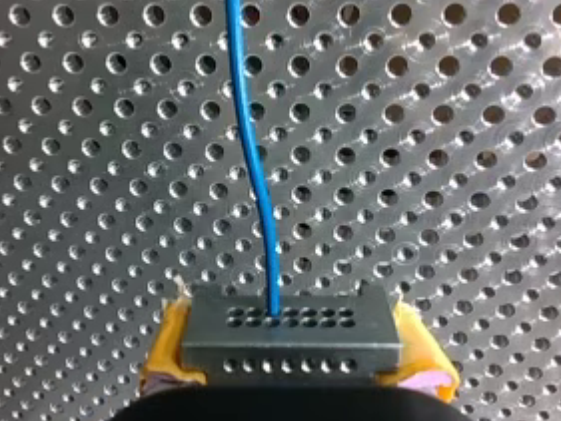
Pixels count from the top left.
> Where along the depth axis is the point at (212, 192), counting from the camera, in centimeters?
approx. 29.1 cm
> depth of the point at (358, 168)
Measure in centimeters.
approx. 27.2 cm
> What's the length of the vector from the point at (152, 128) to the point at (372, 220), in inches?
approx. 4.4 in
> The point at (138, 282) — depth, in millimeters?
approx. 322 mm
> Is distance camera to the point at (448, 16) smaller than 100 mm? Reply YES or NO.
NO
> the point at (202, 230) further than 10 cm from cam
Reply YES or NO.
YES
